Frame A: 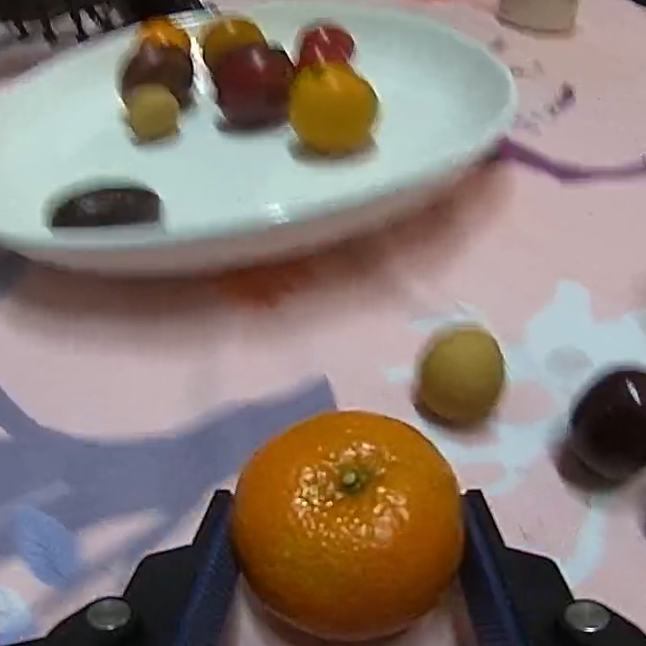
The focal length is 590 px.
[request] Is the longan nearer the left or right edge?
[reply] right
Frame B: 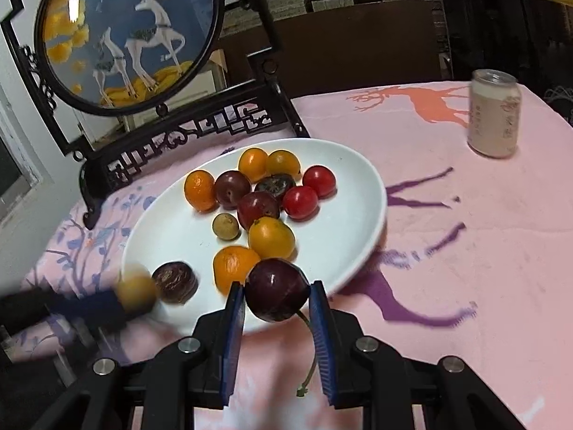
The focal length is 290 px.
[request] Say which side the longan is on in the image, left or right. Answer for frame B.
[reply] left
